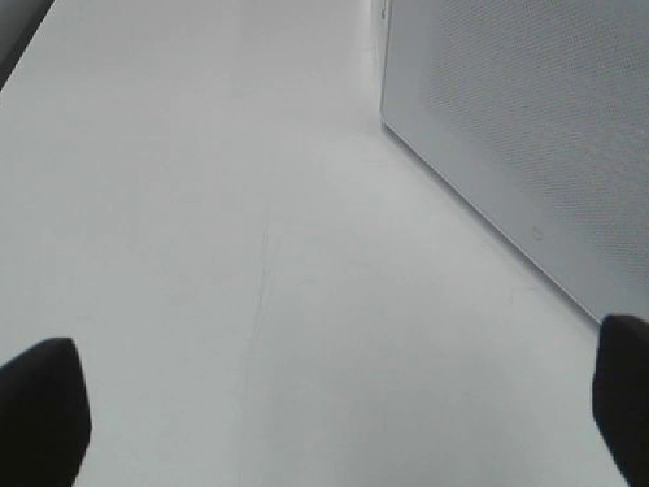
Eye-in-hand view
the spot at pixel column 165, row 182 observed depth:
504 mm
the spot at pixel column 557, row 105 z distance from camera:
360 mm
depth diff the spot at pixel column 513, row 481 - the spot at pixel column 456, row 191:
-140 mm
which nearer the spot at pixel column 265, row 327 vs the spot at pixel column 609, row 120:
The spot at pixel column 609, row 120
